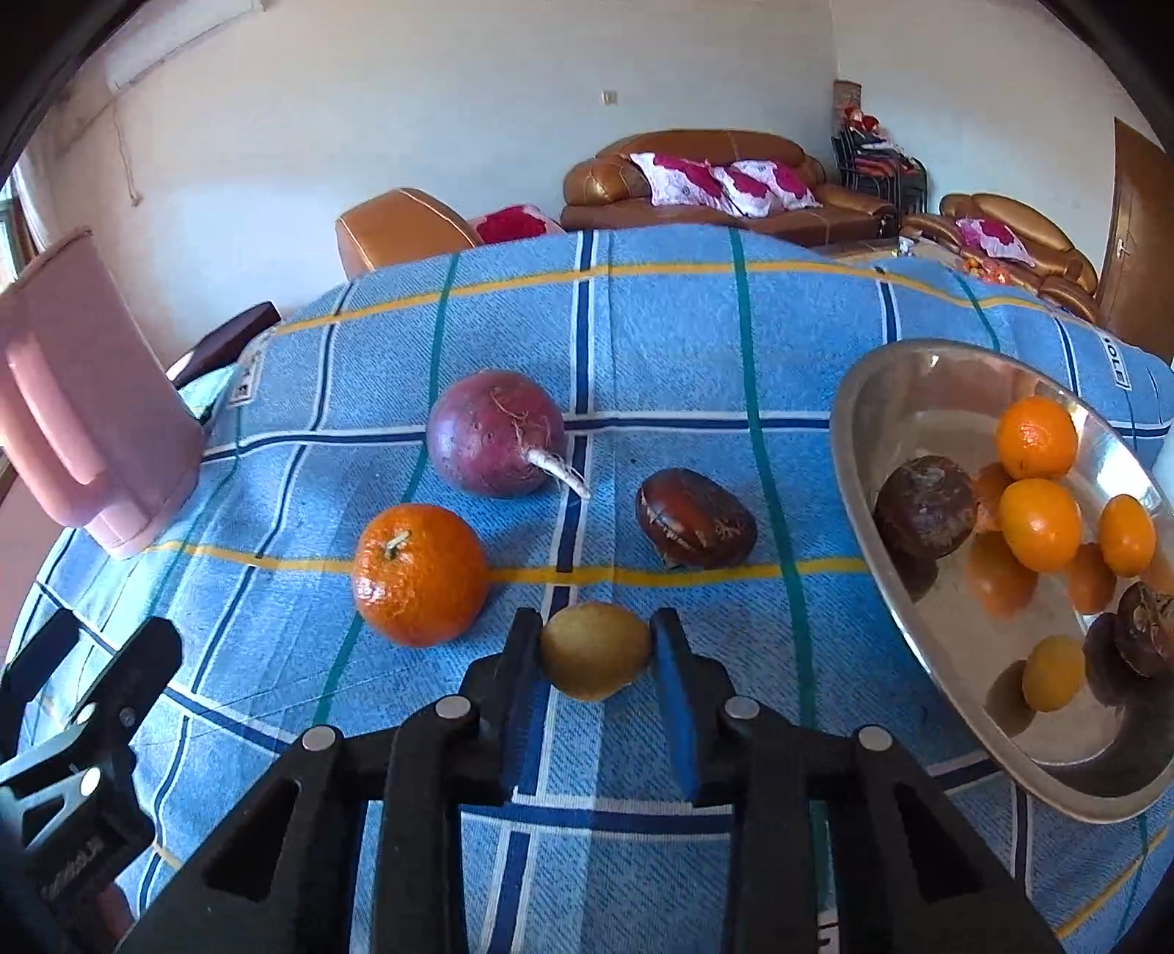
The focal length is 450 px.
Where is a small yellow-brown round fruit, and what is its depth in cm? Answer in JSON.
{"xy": [596, 647], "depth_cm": 10.4}
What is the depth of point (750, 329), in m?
0.192
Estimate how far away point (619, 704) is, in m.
0.120
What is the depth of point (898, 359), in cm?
16.2
